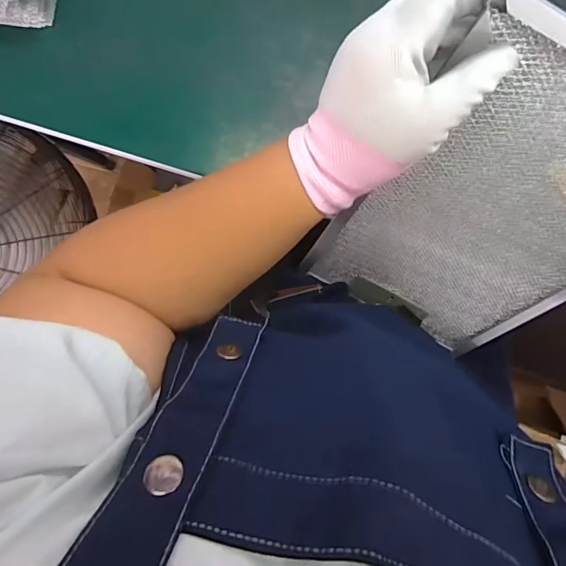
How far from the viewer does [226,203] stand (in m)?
0.264

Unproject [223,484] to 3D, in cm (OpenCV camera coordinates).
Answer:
(-2.2, 7.5, 18.8)

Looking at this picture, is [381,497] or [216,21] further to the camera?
[216,21]

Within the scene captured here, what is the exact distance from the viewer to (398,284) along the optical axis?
1.477 ft

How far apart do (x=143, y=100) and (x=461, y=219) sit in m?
0.323

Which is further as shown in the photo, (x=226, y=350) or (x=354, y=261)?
(x=354, y=261)

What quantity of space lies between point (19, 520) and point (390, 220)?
1.018ft

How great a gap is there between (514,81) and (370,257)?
223 millimetres

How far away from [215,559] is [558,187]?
29.0 centimetres

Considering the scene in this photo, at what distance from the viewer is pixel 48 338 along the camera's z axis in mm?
199

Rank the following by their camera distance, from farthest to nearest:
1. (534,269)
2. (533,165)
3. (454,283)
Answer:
(454,283) → (534,269) → (533,165)

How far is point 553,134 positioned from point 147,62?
1.234 feet

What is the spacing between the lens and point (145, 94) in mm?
422

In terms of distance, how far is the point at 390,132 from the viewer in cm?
21.5

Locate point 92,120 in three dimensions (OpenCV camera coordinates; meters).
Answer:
(-0.186, -0.163, 0.416)

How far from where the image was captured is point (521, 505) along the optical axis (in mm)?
230

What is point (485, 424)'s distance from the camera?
0.859 feet

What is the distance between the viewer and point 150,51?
1.381 feet

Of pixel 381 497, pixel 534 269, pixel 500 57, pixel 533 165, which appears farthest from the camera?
pixel 534 269

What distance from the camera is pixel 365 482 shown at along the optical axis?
19.2 centimetres

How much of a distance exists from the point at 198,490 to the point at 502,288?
1.048ft

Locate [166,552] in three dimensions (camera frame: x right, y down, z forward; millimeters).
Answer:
(-38, 86, 164)

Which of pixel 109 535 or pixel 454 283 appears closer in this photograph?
pixel 109 535
